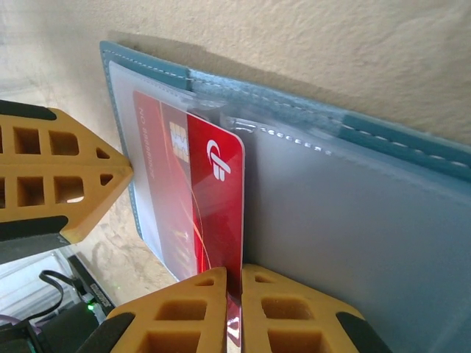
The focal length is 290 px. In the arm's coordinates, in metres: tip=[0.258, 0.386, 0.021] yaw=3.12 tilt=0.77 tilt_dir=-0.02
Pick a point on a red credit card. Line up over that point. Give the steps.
Red credit card: pixel (217, 198)
Where the gripper would land: (244, 272)
Gap right in the picture ≈ -0.006 m
Gap up in the picture ≈ 0.029 m
Picture right, in the arm's axes = (cos(yaw), sin(yaw)) = (cos(3.12), sin(3.12)) = (-1.000, 0.022)
Picture up, in the arm's axes = (-sin(yaw), cos(yaw)) = (-0.022, -1.000)
Move = gap right * picture right + gap up * picture up = -0.006 * (-1.000, 0.022) + 0.029 * (-0.022, -1.000) = (0.005, -0.029) m
Target = tip + move = (0.258, 0.386) + (0.005, -0.029) = (0.263, 0.357) m
Length of the move = sqrt(0.005^2 + (-0.029)^2) = 0.029 m
Lined up to begin with (within 0.02 m)? 0.029 >= 0.02, so no
